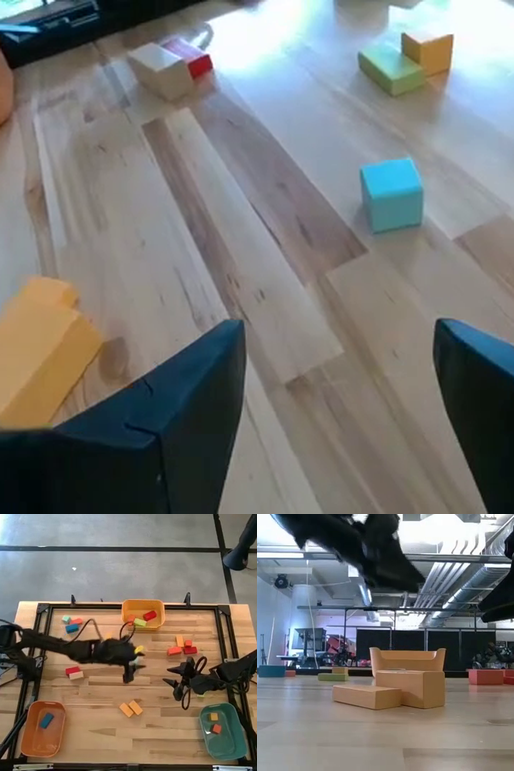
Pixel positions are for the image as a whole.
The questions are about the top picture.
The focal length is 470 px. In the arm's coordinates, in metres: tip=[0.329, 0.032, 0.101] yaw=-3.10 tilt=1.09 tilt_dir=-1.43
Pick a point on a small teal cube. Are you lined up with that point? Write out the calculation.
Small teal cube: pixel (391, 193)
Where the gripper would land if it went straight down: (374, 478)
Offset right in the picture ≈ 0.025 m
Offset up in the picture ≈ 0.138 m
Picture right, in the arm's axes = (cos(yaw), sin(yaw)) = (cos(-3.10), sin(-3.10)) = (-0.999, -0.042)
Picture up, in the arm's axes = (-sin(yaw), cos(yaw)) = (0.042, -0.999)
Move = offset right * picture right + offset up * picture up = 0.025 * (-0.999, -0.042) + 0.138 * (0.042, -0.999) = (-0.019, -0.139) m
Target = tip + move = (0.329, 0.032) + (-0.019, -0.139) = (0.310, -0.107) m
Distance to move = sqrt((-0.019)^2 + (-0.139)^2) = 0.140 m
Lined up (within 0.02 m)? 0.140 >= 0.02, so no
